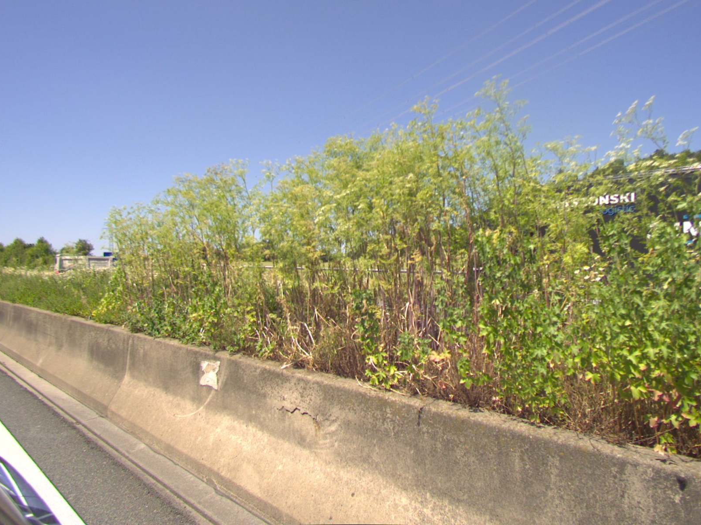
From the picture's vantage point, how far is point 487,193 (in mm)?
3144

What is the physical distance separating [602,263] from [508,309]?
92 centimetres

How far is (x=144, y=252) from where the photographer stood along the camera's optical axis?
5369 mm

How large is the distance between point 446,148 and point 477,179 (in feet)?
0.98

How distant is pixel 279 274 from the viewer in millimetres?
3504

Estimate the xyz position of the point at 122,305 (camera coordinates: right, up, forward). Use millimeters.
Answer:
(-2857, -523, 5518)

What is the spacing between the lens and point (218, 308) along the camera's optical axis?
3.76 m

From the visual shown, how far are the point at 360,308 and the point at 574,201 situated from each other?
186 centimetres

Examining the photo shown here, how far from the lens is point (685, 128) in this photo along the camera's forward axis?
208 centimetres

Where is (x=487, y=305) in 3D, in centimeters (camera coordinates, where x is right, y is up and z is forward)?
(114, -35, 362)

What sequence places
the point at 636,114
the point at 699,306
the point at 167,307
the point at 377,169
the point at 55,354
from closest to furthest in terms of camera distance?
the point at 699,306 → the point at 636,114 → the point at 377,169 → the point at 167,307 → the point at 55,354

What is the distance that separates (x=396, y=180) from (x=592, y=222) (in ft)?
4.24

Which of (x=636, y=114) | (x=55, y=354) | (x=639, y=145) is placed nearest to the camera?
(x=639, y=145)

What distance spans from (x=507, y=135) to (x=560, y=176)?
37 centimetres

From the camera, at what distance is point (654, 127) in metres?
2.10

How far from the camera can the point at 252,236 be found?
12.7 ft

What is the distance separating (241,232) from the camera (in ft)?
13.5

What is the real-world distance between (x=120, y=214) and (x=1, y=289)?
6355mm

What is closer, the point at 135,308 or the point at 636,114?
the point at 636,114

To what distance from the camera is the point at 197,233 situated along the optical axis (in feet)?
14.0

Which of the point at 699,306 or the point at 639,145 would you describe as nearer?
the point at 699,306

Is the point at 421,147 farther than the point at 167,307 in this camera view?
No

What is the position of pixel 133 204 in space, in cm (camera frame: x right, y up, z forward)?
(-252, 65, 511)
